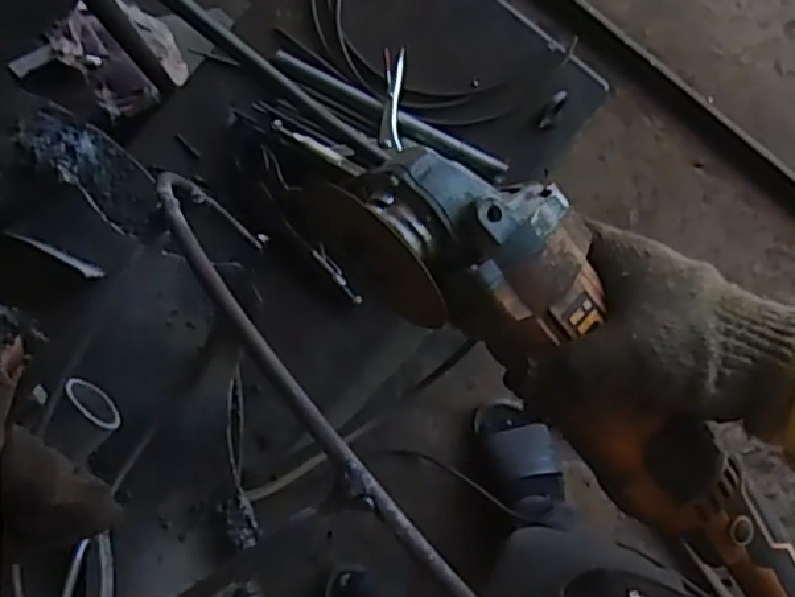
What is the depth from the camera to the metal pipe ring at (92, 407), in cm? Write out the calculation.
Edges: (69, 378), (118, 428)
True span across the view ≈ 3.4 cm
Span in pixels = √((118 − 69)² + (428 − 378)²) = 70 px
Focal length ≈ 780 px
Distance from the camera = focal length × true span ÷ span in pixels = 780 × 3.4 ÷ 70 = 37.9 cm
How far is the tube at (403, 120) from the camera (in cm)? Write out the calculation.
Edges: (272, 57), (505, 173)
True span across the view ≈ 24.0 cm
Span in pixels = √((505 − 272)² + (173 − 57)²) = 260 px
Distance from the camera = focal length × true span ÷ span in pixels = 780 × 24.0 ÷ 260 = 72.0 cm
